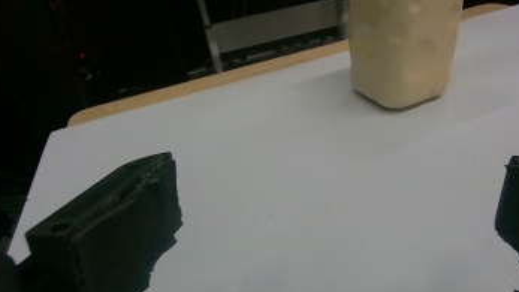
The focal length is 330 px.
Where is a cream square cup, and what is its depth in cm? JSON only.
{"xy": [404, 6], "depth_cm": 25.9}
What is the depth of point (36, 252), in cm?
5.5
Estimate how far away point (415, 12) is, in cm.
26.3
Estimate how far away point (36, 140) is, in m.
1.18
